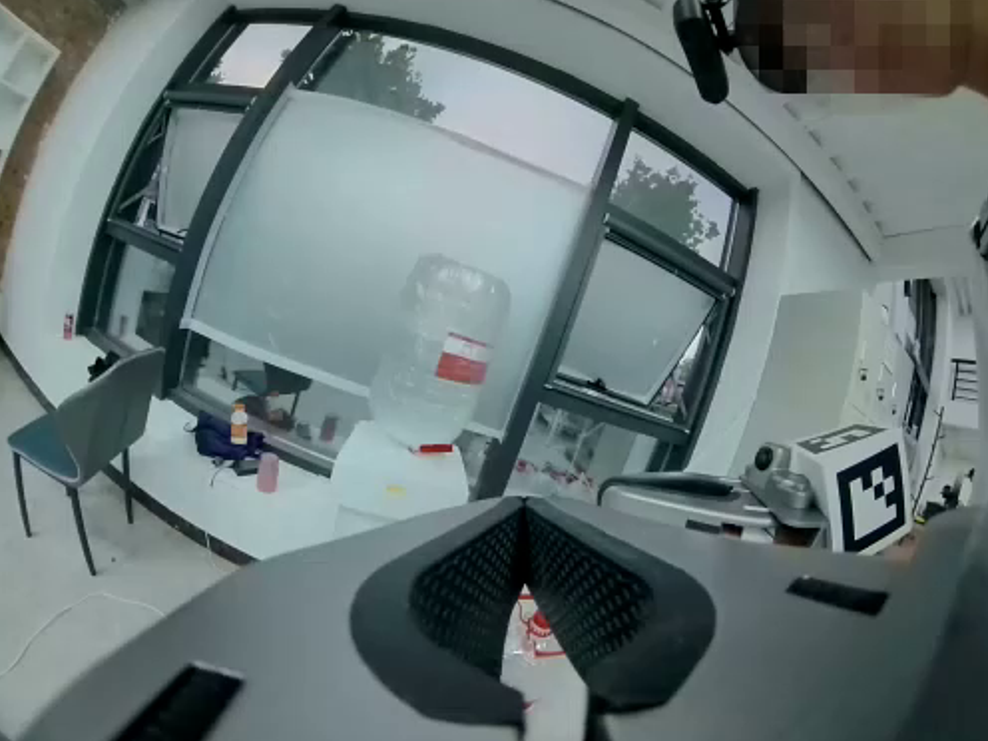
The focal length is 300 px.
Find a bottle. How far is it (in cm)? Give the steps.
Position in the image: (425, 389)
Opposite edges: (406, 444), (467, 265)
Size in pixels = √((467 − 406)² + (444 − 265)²) = 189 px
True size ≈ 42.5 cm
Distance = focal length × true size ÷ size in pixels = 300 × 42.5 ÷ 189 = 67.5 cm
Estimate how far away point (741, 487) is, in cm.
18.3
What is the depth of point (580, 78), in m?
1.25
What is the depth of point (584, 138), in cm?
132.2
